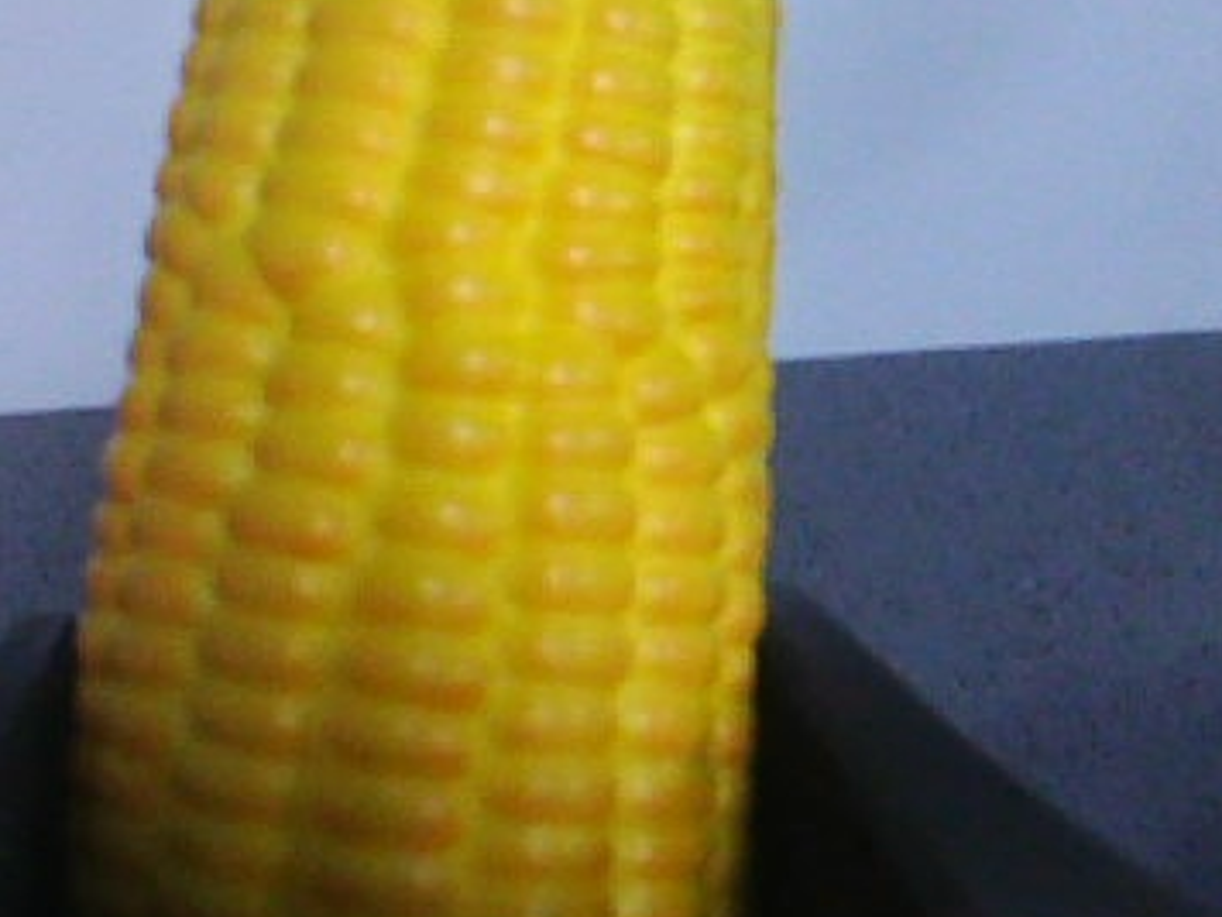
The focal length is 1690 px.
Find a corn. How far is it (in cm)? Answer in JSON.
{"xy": [413, 716], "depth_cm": 9.4}
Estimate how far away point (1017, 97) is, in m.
0.680
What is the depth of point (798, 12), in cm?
63.4
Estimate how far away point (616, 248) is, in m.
0.102
